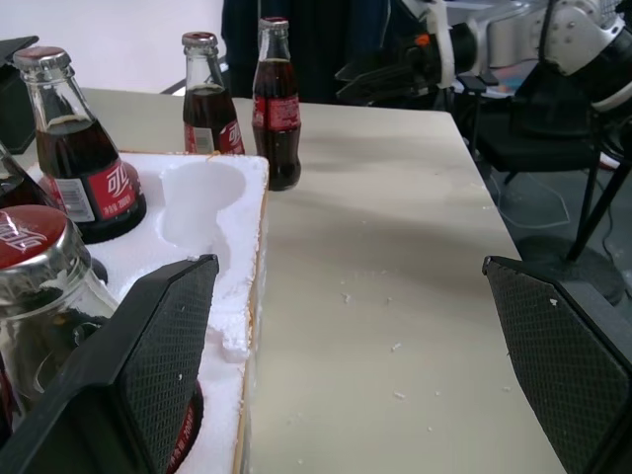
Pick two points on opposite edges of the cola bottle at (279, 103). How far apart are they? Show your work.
Actual size ~ 4.6 cm
Edges: (254, 103), (298, 103)
Size in pixels = 298 - 254 = 44 px
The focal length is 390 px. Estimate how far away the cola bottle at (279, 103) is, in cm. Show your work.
Distance = focal length * actual size / size in pixels = 390 * 4.6 / 44 = 40.8 cm
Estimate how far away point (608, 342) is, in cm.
6.1
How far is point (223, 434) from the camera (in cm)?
13.9
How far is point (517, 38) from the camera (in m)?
0.35
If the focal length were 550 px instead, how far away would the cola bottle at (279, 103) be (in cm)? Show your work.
Distance = focal length * actual size / size in pixels = 550 * 4.6 / 44 = 57.5 cm
